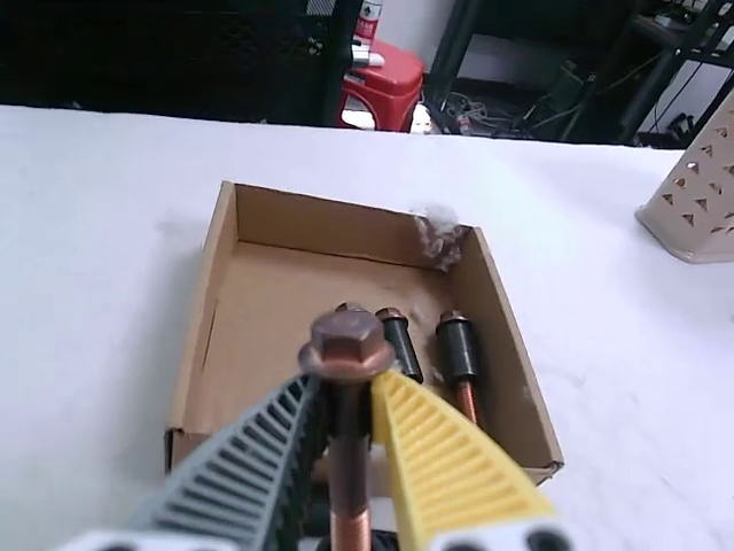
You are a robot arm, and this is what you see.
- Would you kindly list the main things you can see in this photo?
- There is an open cardboard box, several copper-coloured bolts with black sleeves, a gripper with grey and yellow fingers, a white table, a beige perforated basket and a red container in the background.
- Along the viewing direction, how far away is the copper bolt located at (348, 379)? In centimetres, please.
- 11 centimeters.
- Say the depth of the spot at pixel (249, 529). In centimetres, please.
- 8 centimeters.
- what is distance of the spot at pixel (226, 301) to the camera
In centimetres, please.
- 29 centimeters.
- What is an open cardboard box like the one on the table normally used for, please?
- Storing or carrying items
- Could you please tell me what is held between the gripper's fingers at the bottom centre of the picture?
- A copper-coloured hex-head bolt
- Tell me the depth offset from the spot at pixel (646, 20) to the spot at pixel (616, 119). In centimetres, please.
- 27 centimeters.
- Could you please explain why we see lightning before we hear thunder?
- Light travels much faster than sound, so the flash reaches us first.
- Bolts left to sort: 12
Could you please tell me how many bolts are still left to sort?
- There are 12 bolts left to sort.
